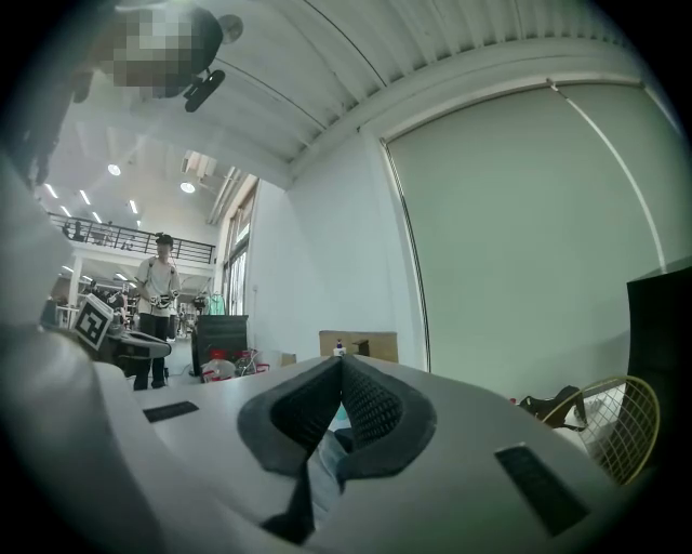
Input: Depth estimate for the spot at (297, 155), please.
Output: 164 cm.
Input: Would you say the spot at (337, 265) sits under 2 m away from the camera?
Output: Yes.
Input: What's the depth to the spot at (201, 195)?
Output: 390 cm.
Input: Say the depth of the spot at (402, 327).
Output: 81 cm.
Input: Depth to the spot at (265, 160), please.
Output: 151 cm.
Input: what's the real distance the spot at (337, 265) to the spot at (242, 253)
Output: 306 cm.
